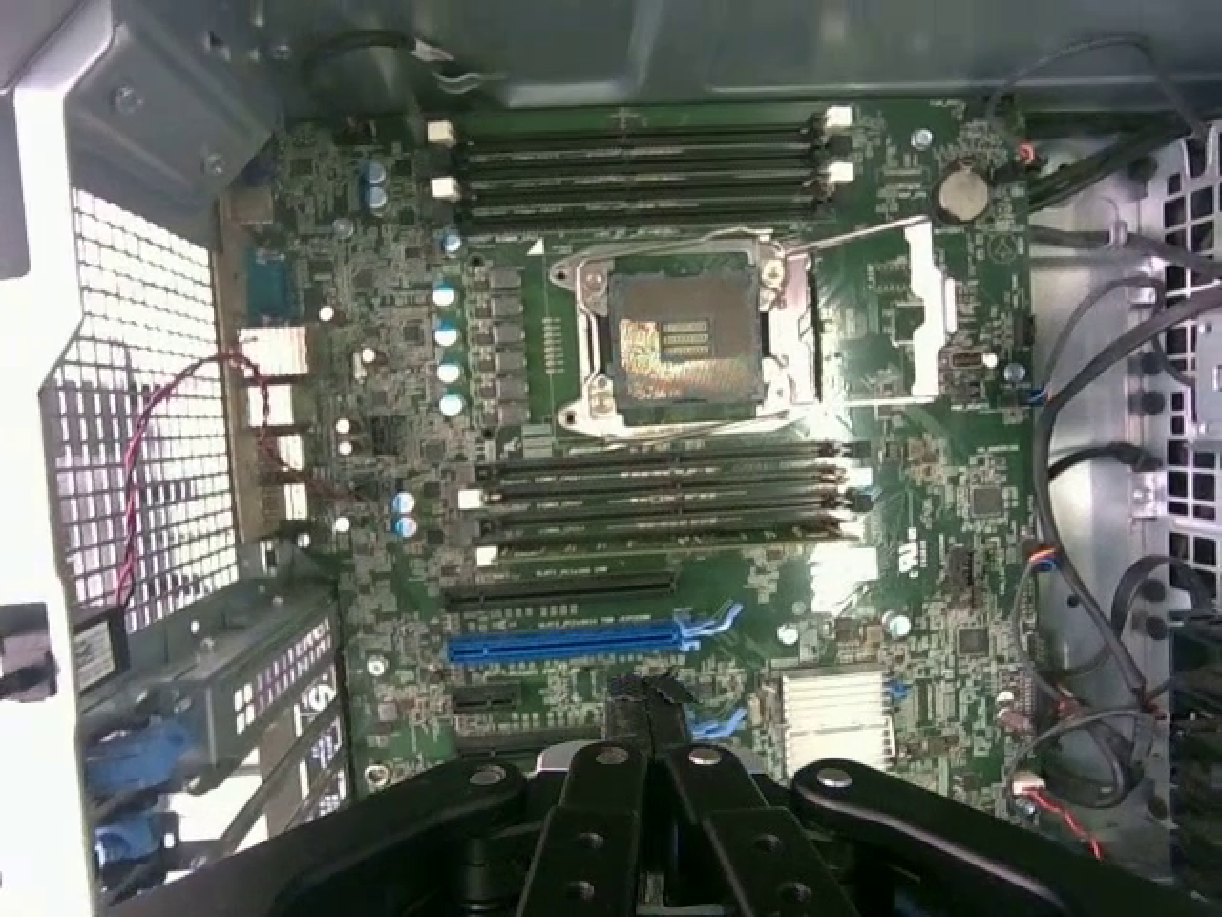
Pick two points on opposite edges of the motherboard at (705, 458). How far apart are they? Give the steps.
Physical span ≈ 28.5 cm
Opposite edges: (310, 466), (1026, 453)
Apparent span = sqrt((1026 - 310)^2 + (466 - 453)^2) = 716 px
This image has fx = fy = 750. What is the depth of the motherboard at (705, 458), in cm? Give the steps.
Depth = focal length * physical span / apparent span = 750 * 28.5 / 716 = 29.9 cm
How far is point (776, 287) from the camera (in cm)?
29.1
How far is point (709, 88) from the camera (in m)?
0.282
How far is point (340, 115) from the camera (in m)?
0.278
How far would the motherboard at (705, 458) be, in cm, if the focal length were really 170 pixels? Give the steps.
Depth = focal length * physical span / apparent span = 170 * 28.5 / 716 = 6.8 cm
